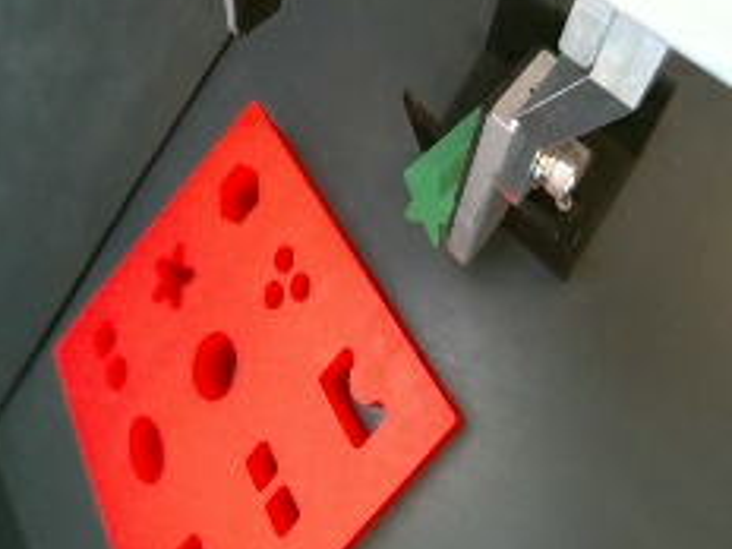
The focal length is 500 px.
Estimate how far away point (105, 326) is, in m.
0.40
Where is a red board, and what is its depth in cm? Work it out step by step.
Location: (244, 399)
Edge pixels: (89, 471), (373, 289)
Apparent size = √((373 − 89)² + (471 − 289)²) = 337 px
Physical size ≈ 23.6 cm
Distance from the camera = focal length × physical size / apparent size = 500 × 23.6 / 337 = 35.0 cm
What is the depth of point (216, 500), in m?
0.32
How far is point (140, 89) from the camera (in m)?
0.46
